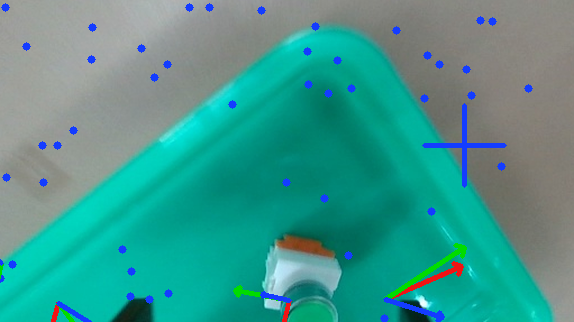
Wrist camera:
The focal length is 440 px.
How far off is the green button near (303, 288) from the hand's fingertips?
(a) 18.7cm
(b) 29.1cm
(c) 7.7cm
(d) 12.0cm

c

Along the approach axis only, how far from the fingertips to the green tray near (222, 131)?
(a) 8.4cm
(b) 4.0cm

a

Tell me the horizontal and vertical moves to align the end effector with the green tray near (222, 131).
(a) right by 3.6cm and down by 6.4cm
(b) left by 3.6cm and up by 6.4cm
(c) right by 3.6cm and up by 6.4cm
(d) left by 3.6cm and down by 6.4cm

b

